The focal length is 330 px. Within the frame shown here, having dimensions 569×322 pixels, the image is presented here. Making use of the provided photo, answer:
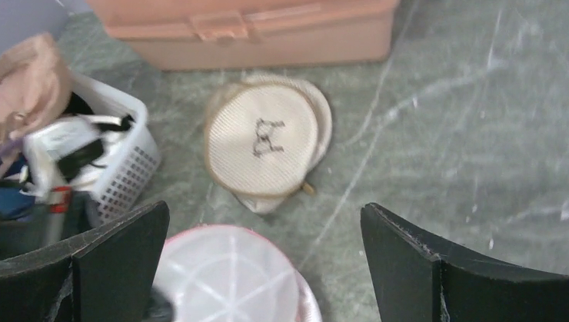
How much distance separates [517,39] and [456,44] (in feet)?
0.23

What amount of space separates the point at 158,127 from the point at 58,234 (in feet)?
1.08

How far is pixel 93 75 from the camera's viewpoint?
648 millimetres

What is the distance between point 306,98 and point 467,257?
14.83 inches

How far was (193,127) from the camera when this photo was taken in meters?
0.52

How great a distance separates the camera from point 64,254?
3.25 inches

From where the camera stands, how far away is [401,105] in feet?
1.42

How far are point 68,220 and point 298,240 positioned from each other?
9.42 inches

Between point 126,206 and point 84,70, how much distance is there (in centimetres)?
36.7

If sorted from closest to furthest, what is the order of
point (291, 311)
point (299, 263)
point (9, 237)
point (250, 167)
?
point (9, 237)
point (291, 311)
point (299, 263)
point (250, 167)

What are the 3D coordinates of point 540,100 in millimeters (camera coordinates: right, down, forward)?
(294, -70, 387)

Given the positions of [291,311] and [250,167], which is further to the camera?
[250,167]

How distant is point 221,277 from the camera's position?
29.0 centimetres

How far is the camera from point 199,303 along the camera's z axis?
0.27 m

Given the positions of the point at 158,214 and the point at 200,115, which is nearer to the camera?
the point at 158,214

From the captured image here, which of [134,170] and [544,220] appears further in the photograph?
[134,170]

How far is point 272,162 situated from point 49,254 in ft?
1.09

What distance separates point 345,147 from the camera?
0.43 m

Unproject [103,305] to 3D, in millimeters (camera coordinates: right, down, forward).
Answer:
(-51, 41, 92)

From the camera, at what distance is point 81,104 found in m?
0.52

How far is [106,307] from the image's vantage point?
0.305ft

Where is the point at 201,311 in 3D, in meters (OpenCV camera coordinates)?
(-0.069, 0.125, 0.272)

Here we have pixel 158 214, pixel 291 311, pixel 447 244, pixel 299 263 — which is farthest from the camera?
pixel 299 263
